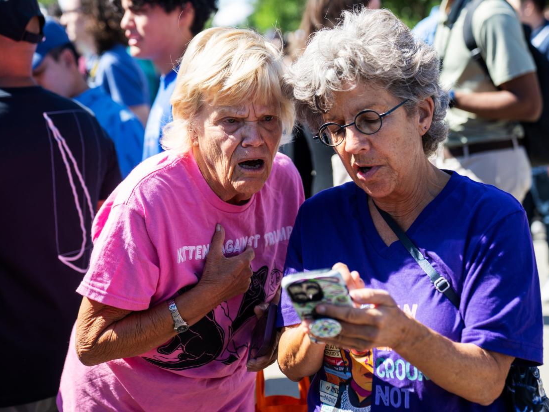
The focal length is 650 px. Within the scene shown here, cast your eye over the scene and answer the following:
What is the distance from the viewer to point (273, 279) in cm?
239

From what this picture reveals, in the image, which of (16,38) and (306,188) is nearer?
(16,38)

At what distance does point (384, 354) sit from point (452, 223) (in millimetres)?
429

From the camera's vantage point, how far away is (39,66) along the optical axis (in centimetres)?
410

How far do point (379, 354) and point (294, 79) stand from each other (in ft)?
2.97

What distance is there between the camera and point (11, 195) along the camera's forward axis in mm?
2544

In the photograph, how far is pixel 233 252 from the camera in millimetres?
2248

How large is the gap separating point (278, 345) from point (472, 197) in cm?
80

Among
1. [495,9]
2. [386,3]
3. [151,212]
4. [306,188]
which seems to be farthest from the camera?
[386,3]

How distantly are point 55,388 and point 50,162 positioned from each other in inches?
37.0

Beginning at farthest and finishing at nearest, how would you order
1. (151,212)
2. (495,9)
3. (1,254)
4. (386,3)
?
(386,3), (495,9), (1,254), (151,212)

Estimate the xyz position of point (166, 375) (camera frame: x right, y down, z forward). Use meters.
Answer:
(-0.37, 0.58, 2.20)

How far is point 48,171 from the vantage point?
2.68 metres

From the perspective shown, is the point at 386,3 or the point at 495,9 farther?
the point at 386,3

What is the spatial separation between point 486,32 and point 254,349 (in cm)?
226

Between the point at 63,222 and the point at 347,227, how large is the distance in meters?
1.31

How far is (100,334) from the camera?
202cm

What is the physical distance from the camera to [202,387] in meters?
2.22

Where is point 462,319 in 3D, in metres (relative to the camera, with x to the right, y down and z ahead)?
(0.52, 0.31, 1.79)

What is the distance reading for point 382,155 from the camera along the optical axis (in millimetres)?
1951

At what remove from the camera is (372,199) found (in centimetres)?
213

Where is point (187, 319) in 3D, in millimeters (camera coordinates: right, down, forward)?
(-277, 361, 2061)

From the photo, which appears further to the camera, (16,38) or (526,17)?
(526,17)
